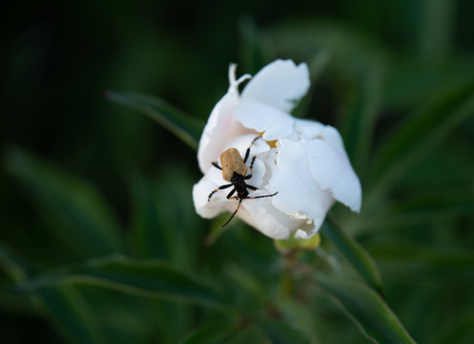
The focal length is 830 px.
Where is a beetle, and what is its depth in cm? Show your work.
Position in the image: (237, 177)
Opposite edges: (224, 226), (237, 150)
Apparent span = √((237 − 224)² + (226 − 150)²) = 77 px
Real span ≈ 2.7 cm
Distance = focal length × real span / apparent span = 830 × 2.7 / 77 = 29.1 cm
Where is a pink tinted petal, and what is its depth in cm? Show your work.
Position in the image: (335, 173)
Opposite edges: (311, 141), (360, 209)
Apparent span = √((360 − 311)² + (209 − 141)²) = 84 px
Real span ≈ 2.8 cm
Distance = focal length × real span / apparent span = 830 × 2.8 / 84 = 27.7 cm
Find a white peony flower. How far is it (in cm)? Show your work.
Position in the image: (277, 156)
Opposite edges: (233, 64), (313, 234)
Apparent span = √((313 − 233)² + (234 − 64)²) = 188 px
Real span ≈ 6.4 cm
Distance = focal length × real span / apparent span = 830 × 6.4 / 188 = 28.3 cm
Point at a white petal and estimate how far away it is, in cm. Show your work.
Position in the image: (220, 125)
Opposite edges: (203, 173), (234, 65)
Apparent span = √((234 − 203)² + (173 − 65)²) = 112 px
Real span ≈ 3.9 cm
Distance = focal length × real span / apparent span = 830 × 3.9 / 112 = 28.9 cm
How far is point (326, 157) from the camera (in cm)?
27.9
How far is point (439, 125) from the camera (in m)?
0.369
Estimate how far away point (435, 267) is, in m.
0.360
